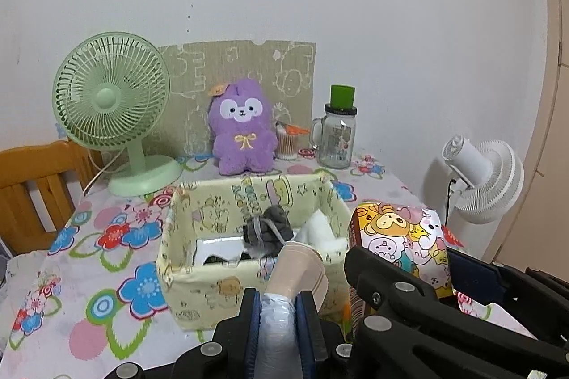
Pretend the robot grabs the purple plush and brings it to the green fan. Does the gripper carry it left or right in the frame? left
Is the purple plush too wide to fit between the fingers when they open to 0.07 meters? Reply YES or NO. YES
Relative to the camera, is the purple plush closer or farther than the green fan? farther
